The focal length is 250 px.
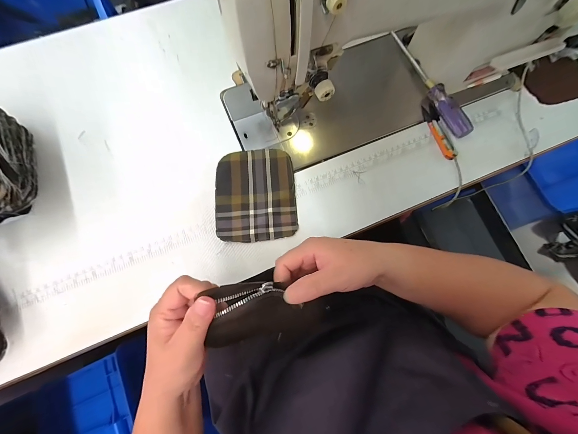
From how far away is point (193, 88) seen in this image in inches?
18.54

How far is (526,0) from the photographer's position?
0.28 m

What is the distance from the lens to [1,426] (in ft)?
1.98

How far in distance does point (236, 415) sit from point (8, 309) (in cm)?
34.5

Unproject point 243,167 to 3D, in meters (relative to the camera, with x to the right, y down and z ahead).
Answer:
(-0.069, -0.075, 0.384)

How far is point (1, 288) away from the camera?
0.34m

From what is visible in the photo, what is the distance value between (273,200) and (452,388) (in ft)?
0.92

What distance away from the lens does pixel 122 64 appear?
1.434 feet

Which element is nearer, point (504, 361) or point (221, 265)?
point (504, 361)

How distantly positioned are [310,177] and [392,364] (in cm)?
25.5

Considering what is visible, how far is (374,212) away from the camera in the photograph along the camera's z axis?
380 millimetres

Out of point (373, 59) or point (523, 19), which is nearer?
point (523, 19)

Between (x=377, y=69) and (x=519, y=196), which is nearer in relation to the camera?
(x=377, y=69)

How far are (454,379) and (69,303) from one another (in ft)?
1.48

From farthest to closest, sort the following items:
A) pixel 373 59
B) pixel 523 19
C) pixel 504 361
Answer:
1. pixel 373 59
2. pixel 523 19
3. pixel 504 361

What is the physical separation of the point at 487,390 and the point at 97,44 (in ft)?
2.35

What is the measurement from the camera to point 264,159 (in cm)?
38.5

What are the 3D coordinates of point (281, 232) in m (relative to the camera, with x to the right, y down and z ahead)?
(-0.011, 0.022, 0.358)

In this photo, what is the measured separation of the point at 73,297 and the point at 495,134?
25.95 inches

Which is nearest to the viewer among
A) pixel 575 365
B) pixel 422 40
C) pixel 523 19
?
pixel 575 365

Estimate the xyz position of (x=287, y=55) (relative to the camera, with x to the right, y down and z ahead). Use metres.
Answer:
(-0.002, -0.155, 0.241)

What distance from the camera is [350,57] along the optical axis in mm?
561

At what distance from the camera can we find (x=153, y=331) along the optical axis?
0.23 meters
